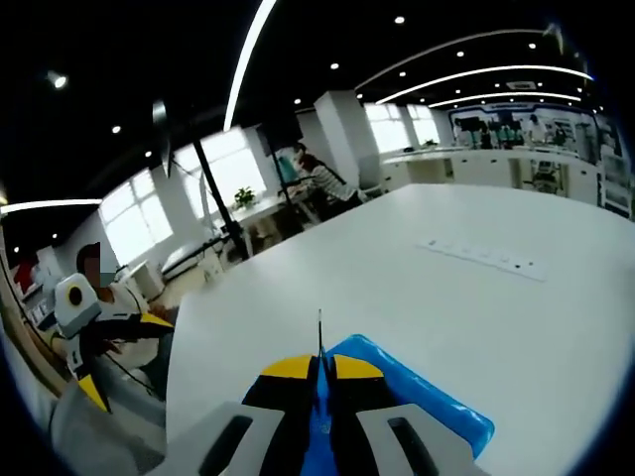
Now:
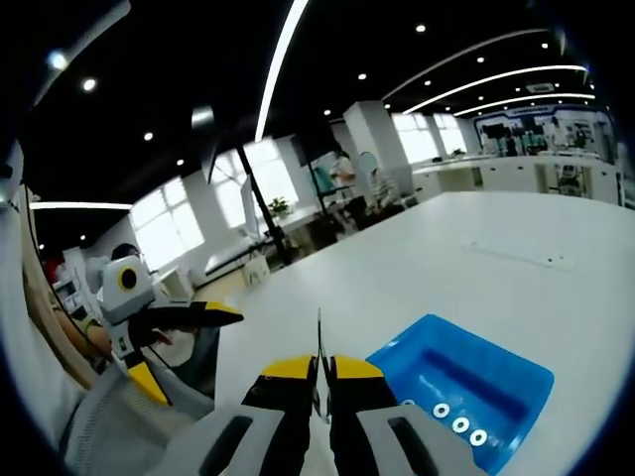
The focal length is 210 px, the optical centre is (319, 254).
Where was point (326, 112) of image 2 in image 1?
[297, 101]
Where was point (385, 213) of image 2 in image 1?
[351, 203]
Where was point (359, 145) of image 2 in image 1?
[329, 134]
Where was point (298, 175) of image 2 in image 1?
[264, 164]
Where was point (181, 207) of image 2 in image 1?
[149, 199]
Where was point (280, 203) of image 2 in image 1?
[246, 193]
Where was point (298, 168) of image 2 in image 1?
[263, 157]
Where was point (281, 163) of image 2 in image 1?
[249, 152]
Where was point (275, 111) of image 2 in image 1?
[243, 100]
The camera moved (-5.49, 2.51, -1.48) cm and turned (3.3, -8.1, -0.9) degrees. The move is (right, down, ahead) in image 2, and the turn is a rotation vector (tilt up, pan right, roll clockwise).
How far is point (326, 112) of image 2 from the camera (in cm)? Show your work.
Same point in image 1: (297, 101)
Lens distortion: too large to triangulate
Estimated depth: about 362.1 cm
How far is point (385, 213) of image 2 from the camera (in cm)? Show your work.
Same point in image 1: (351, 203)
Lens distortion: small
Corrected for the turn = (351, 203) rotated by (-3.3, 8.1, 0.9) degrees = (382, 215)
Parallax in x = 382 - 385 = -3 px, too small to triangulate
Estimated depth: about 204.8 cm
